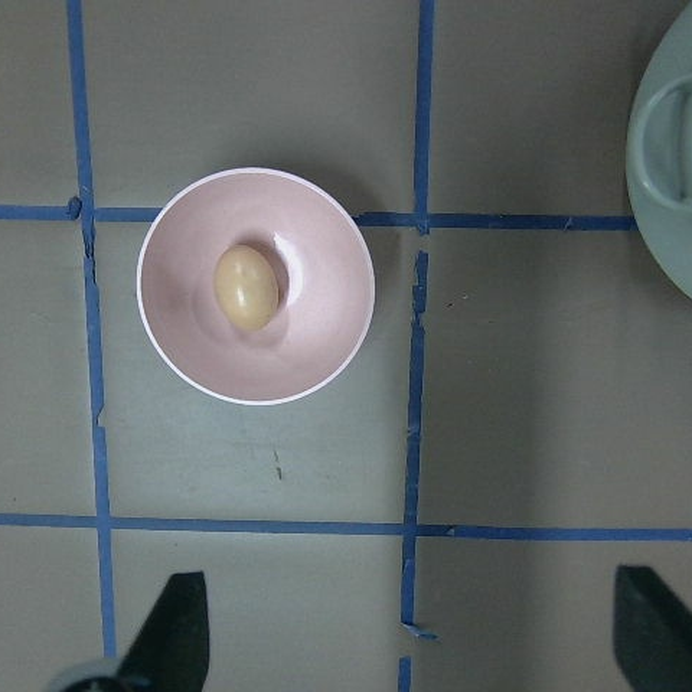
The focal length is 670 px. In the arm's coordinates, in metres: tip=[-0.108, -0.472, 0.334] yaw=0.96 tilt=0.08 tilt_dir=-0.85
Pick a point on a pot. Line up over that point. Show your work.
Pot: at (689, 216)
Spot straight below the gripper: (379, 342)
Offset right in the image: about 0.170 m
Offset up in the image: about 0.088 m
Image right, in the arm's axes = (cos(yaw), sin(yaw)) = (cos(0.96), sin(0.96)) = (0.574, 0.819)
Image up, in the arm's axes = (-sin(yaw), cos(yaw)) = (-0.819, 0.574)
Move = offset right * image right + offset up * image up = 0.170 * (0.574, 0.819) + 0.088 * (-0.819, 0.574) = (0.026, 0.190) m
Goal = tip + move = (-0.108, -0.472) + (0.026, 0.190) = (-0.082, -0.282) m
Distance to move = sqrt(0.026^2 + 0.190^2) = 0.192 m
Lined up before the move (within 0.02 m)? 0.192 >= 0.02, so no
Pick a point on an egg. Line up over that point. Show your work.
Egg: at (245, 286)
Spot straight below the gripper: (379, 342)
Offset right in the image: about -0.090 m
Offset up in the image: about 0.046 m
Image right, in the arm's axes = (cos(yaw), sin(yaw)) = (cos(0.96), sin(0.96)) = (0.574, 0.819)
Image up, in the arm's axes = (-sin(yaw), cos(yaw)) = (-0.819, 0.574)
Move = offset right * image right + offset up * image up = -0.090 * (0.574, 0.819) + 0.046 * (-0.819, 0.574) = (-0.089, -0.047) m
Goal = tip + move = (-0.108, -0.472) + (-0.089, -0.047) = (-0.197, -0.519) m
Distance to move = sqrt((-0.089)^2 + (-0.047)^2) = 0.101 m
Lined up before the move (within 0.02 m)? 0.101 >= 0.02, so no
